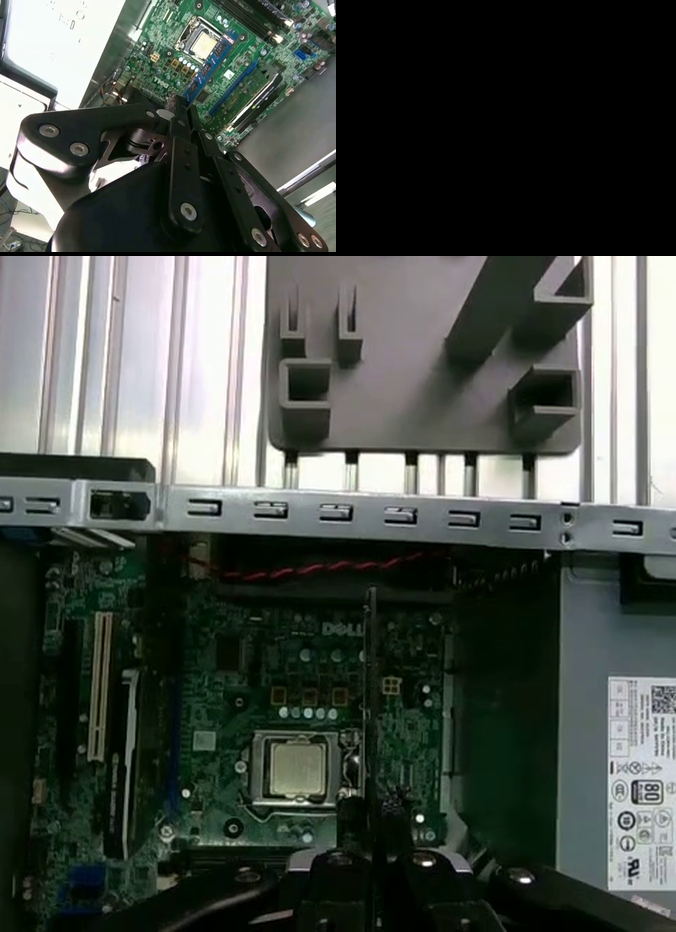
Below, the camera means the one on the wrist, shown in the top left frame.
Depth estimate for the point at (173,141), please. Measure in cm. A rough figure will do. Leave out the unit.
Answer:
10
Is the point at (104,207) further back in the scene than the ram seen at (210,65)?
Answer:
no
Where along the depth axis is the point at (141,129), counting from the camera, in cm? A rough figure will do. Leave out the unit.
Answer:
11
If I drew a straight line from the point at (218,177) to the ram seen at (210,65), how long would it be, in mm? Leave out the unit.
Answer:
89
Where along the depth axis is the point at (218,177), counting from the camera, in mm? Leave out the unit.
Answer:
93
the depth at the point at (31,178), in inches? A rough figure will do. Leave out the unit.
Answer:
3
